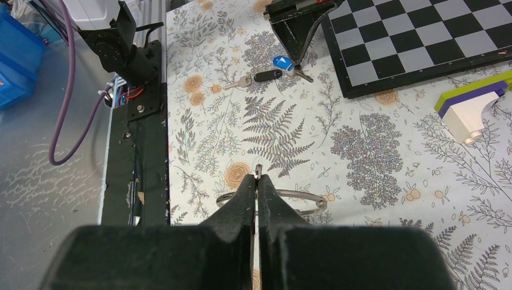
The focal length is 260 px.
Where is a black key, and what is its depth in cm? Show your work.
Pixel: (271, 75)
Edge pixels: (253, 78), (282, 73)
Apparent size = sqrt((282 - 253)^2 + (78 - 73)^2) = 29 px
True size: about 4.9 cm
Distance = focal length * true size / apparent size = 260 * 4.9 / 29 = 43.9 cm
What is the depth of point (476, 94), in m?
0.299
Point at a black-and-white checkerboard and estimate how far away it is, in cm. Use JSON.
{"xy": [402, 42], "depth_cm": 37.1}
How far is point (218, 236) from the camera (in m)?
0.038
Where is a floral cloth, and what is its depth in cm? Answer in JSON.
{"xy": [365, 151], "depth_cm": 34.2}
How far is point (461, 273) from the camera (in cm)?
26.1
